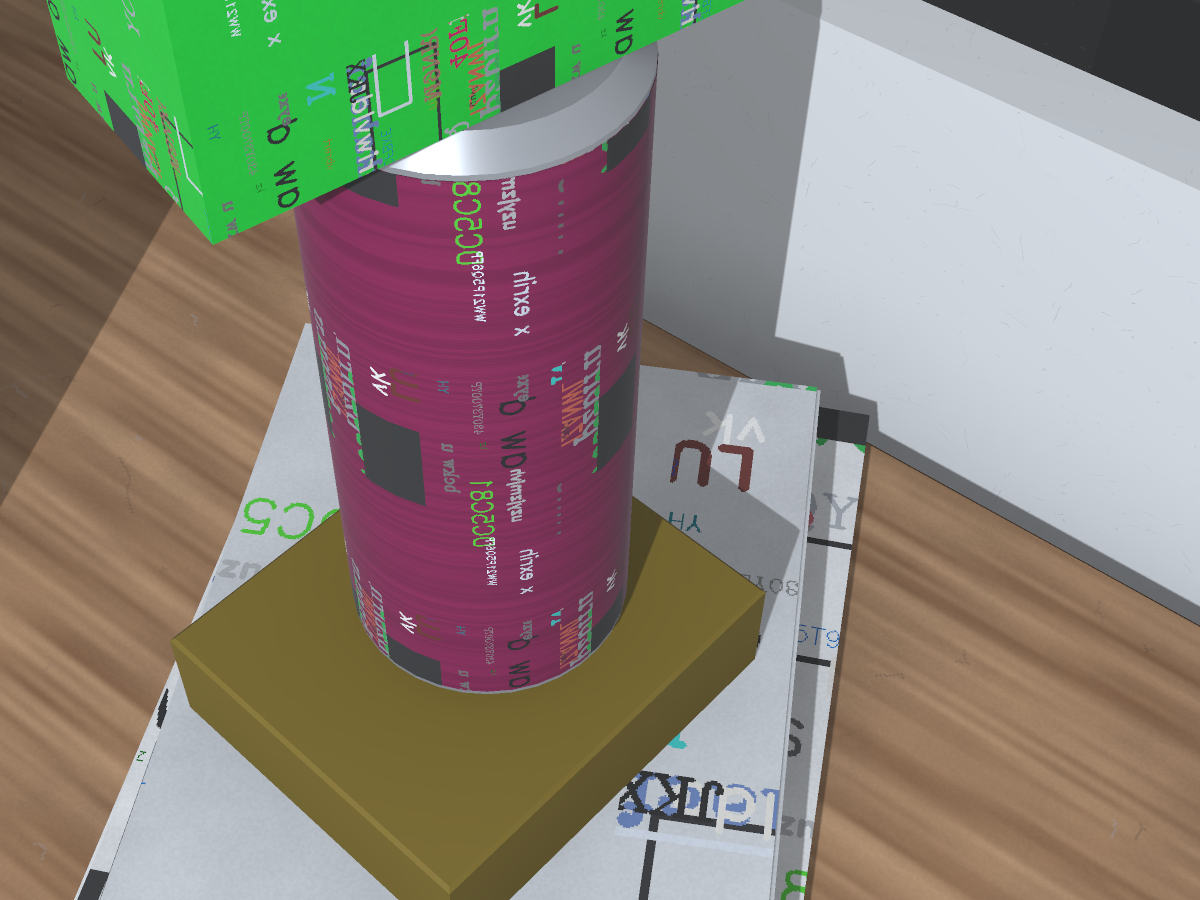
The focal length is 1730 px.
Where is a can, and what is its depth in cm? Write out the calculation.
Pixel: (490, 380)
Edges: (316, 352), (639, 371)
Size in the image = √((639 − 316)² + (371 − 352)²) = 324 px
Real size ≈ 5.1 cm
Distance = focal length × real size ÷ size in the image = 1730 × 5.1 ÷ 324 = 27.2 cm
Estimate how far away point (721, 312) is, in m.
0.468
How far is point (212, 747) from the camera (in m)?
0.345
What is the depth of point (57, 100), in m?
0.522
